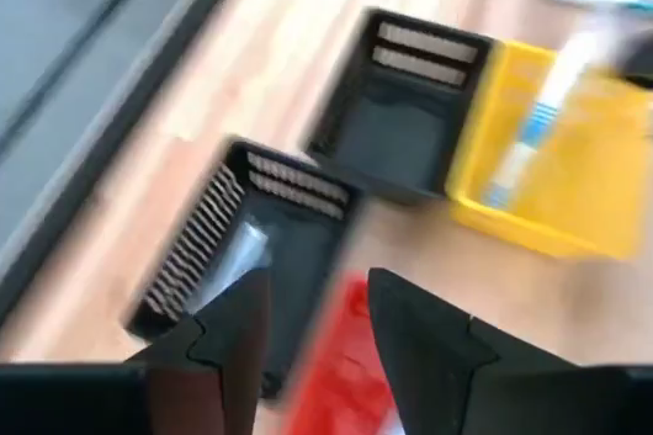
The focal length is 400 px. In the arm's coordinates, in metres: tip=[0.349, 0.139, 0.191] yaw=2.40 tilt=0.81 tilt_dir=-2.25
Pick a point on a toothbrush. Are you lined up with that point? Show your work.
Toothbrush: pixel (558, 85)
Where the gripper would land if it went straight down: (317, 356)
Error right in the image ≈ 0.184 m
Error up in the image ≈ 0.187 m
Image right, in the arm's axes = (cos(yaw), sin(yaw)) = (cos(2.40), sin(2.40)) = (-0.737, 0.675)
Image up, in the arm's axes = (-sin(yaw), cos(yaw)) = (-0.675, -0.737)
Move = error right × image right + error up × image up = 0.184 × (-0.737, 0.675) + 0.187 × (-0.675, -0.737) = (-0.262, -0.014) m
Target = tip + move = (0.349, 0.139) + (-0.262, -0.014) = (0.087, 0.125) m
Length of the move = √((-0.262)² + (-0.014)²) = 0.262 m
Lined up (within 0.02 m)? 0.262 ≥ 0.02, so no
